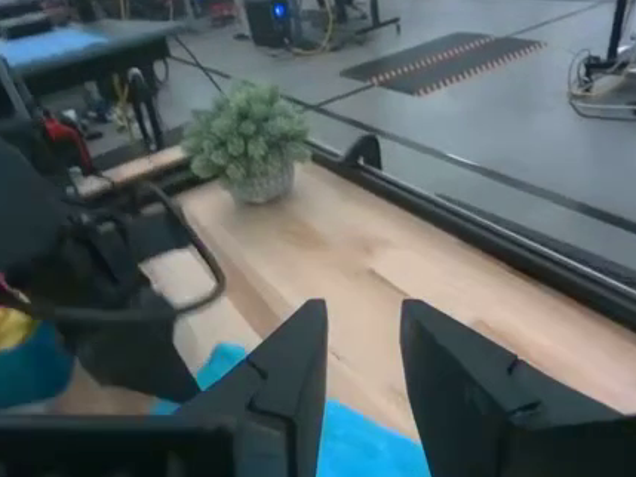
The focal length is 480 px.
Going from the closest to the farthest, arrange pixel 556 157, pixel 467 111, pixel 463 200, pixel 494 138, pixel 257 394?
pixel 257 394, pixel 463 200, pixel 556 157, pixel 494 138, pixel 467 111

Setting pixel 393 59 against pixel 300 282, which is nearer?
pixel 300 282

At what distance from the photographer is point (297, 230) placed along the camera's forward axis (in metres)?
0.56

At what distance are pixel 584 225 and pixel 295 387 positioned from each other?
2.11 meters

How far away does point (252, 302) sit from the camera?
463mm

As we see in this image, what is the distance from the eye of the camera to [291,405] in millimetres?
61

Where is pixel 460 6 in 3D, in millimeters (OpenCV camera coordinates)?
(1514, -2469, 5073)

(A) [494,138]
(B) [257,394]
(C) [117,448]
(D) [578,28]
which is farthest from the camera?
(D) [578,28]

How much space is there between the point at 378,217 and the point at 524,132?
2413mm

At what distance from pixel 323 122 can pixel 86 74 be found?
233.3cm

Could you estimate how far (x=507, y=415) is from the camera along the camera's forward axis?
0.06m

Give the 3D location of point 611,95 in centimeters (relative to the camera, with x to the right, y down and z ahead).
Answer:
(173.6, -84.6, 281.6)

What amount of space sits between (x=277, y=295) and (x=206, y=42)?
5355mm

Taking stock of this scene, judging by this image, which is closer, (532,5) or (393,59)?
(393,59)

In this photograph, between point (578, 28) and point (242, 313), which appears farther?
point (578, 28)

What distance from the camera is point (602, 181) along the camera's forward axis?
84.17 inches

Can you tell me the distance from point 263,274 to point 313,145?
0.928 ft

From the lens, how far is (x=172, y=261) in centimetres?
54.2

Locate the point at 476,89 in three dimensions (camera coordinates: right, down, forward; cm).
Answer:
(108.3, -101.7, 326.9)

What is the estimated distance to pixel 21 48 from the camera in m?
1.03

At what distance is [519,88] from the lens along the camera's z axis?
3.21 metres

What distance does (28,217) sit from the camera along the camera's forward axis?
0.23 m

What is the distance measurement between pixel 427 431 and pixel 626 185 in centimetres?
240.3
